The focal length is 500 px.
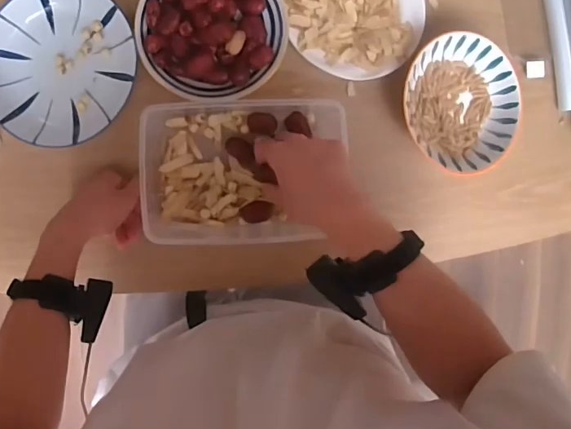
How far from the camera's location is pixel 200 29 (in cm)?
52.5

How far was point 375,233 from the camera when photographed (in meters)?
0.46

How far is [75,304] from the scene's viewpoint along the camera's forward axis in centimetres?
48.6

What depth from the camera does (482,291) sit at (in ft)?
5.44

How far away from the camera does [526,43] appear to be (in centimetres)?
64.1

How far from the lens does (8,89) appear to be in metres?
0.53

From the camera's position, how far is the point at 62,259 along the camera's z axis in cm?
48.3

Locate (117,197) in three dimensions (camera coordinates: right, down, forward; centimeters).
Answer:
(-18.7, -1.5, 53.9)

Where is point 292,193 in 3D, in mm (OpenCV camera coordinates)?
(7, -21, 493)

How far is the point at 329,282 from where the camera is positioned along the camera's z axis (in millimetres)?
475

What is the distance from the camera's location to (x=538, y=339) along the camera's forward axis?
1.71 metres

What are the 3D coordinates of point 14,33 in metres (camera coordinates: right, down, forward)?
(-0.323, -0.208, 0.506)
